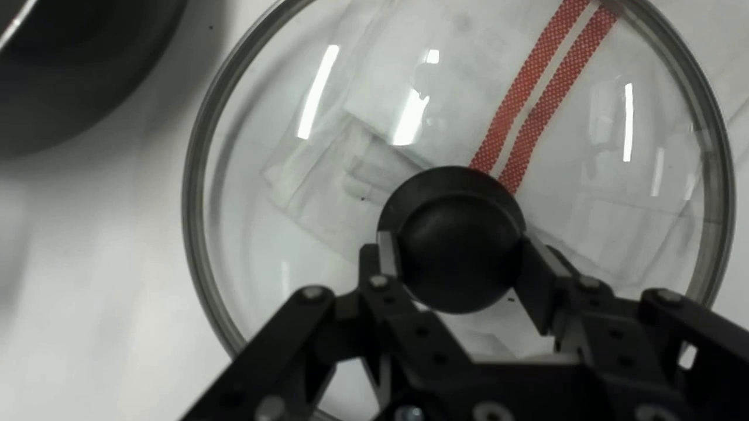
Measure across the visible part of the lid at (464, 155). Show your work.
Physical size ≈ 24.2 cm
Edge pixels: (184, 185), (724, 128)
Size in pixels = √((724 − 184)² + (185 − 128)²) = 543 px
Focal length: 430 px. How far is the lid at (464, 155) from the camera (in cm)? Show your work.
Depth = focal length × physical size ÷ size in pixels = 430 × 24.2 ÷ 543 = 19.2 cm
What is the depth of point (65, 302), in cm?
25.0
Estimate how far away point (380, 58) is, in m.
0.190
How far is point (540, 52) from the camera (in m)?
0.190
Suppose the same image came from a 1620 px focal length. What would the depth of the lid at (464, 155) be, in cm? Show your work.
Depth = focal length × physical size ÷ size in pixels = 1620 × 24.2 ÷ 543 = 72.2 cm
